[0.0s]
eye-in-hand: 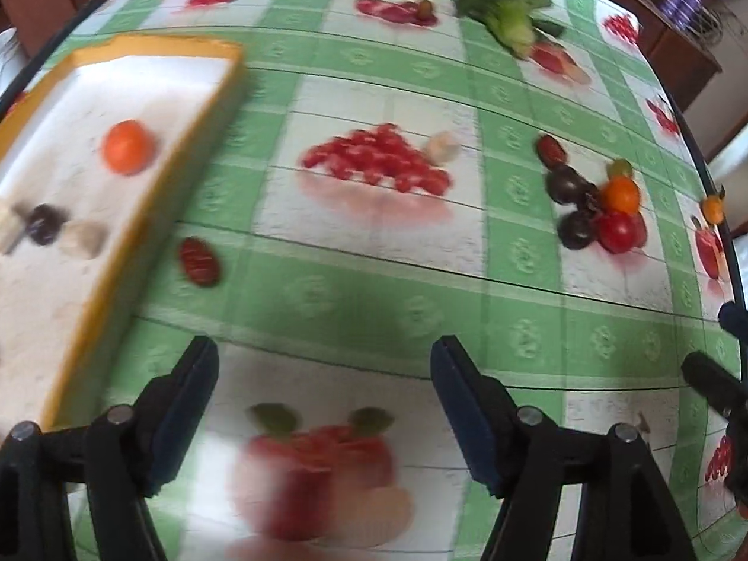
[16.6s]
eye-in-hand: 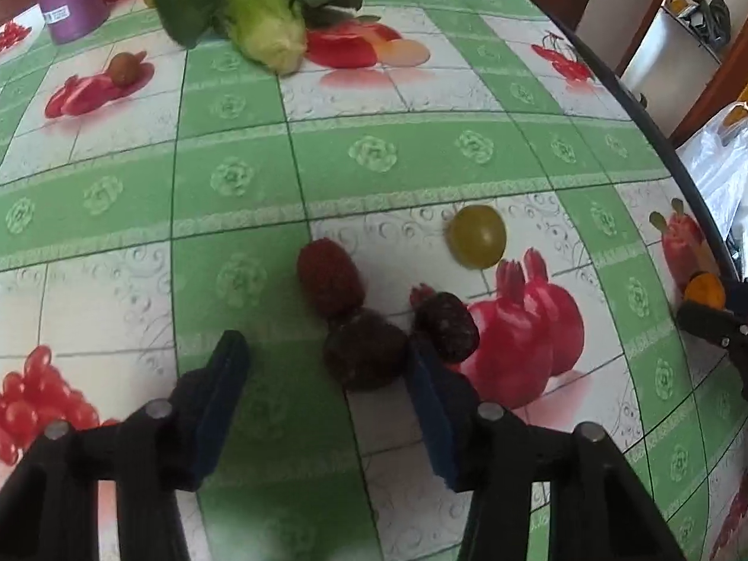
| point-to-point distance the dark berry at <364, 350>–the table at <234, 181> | 3.8 in |
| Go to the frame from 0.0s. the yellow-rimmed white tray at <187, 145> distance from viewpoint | 6.8 in |
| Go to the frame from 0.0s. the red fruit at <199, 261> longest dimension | 1.2 in |
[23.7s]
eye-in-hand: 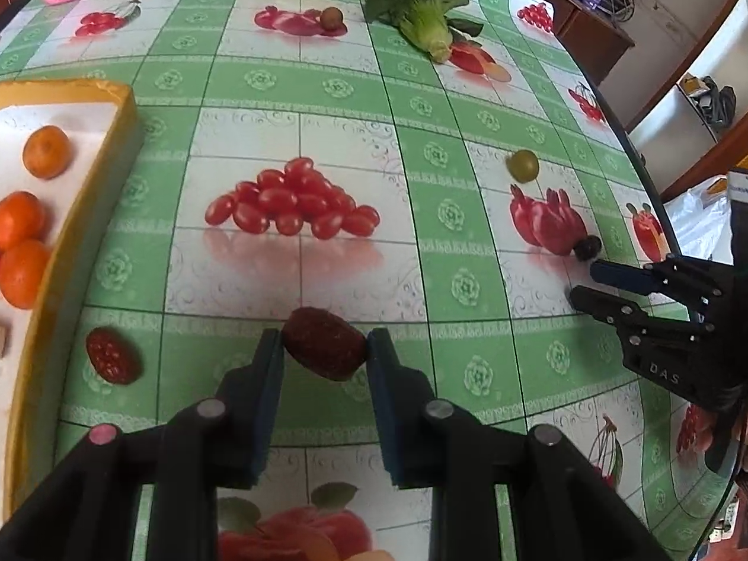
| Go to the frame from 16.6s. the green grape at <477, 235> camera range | 5.2 in |
